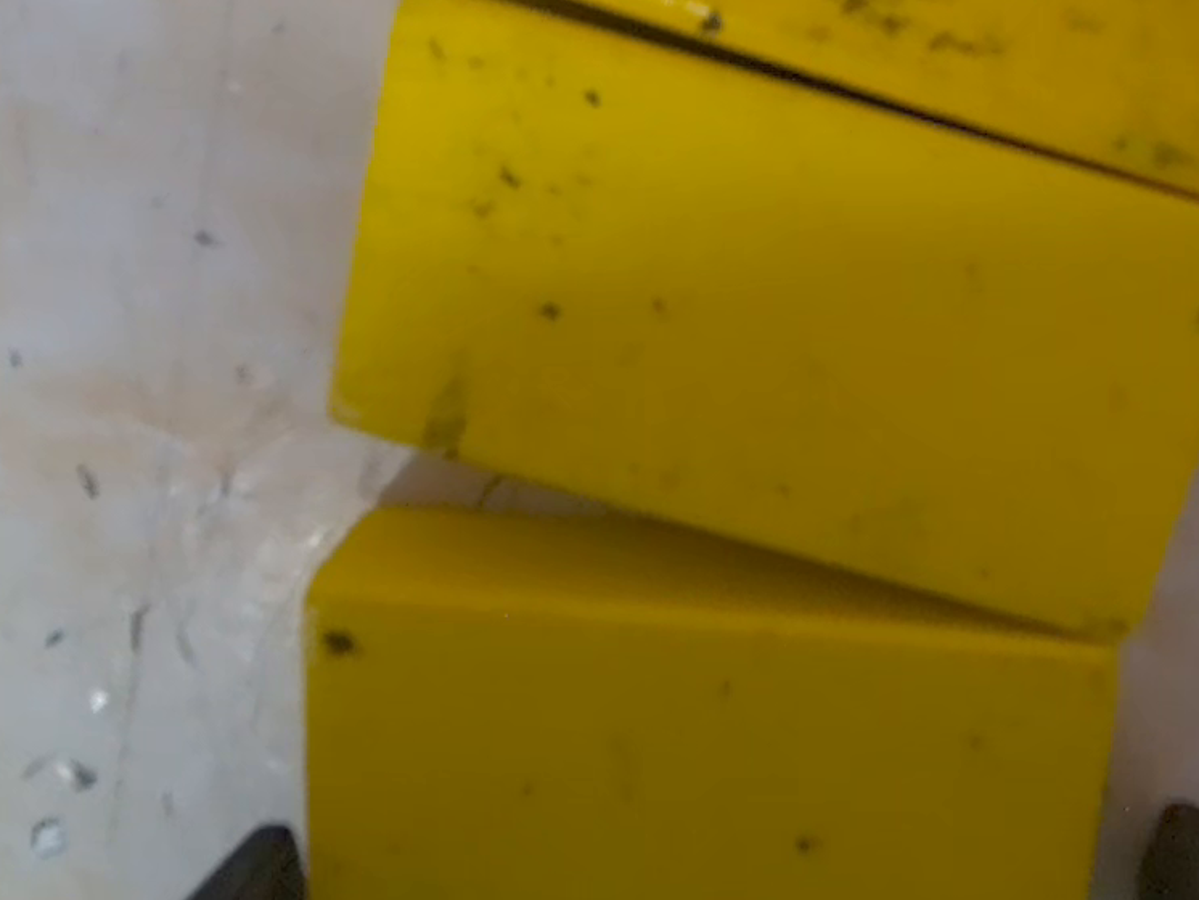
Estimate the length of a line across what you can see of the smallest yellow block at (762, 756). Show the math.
Physical size ≈ 6.0 cm
Edges: (306, 715), (1105, 788)
Size in the image = √((1105 − 306)² + (788 − 715)²) = 802 px
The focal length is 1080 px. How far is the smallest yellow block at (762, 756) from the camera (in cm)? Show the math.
Distance from the camera = focal length × physical size / size in the image = 1080 × 6.0 / 802 = 8.1 cm
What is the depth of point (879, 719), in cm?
8.0
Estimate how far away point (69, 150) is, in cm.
8.9
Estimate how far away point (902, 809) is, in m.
0.082
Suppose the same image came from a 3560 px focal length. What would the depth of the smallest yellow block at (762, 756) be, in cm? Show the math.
Distance from the camera = focal length × physical size / size in the image = 3560 × 6.0 / 802 = 26.6 cm
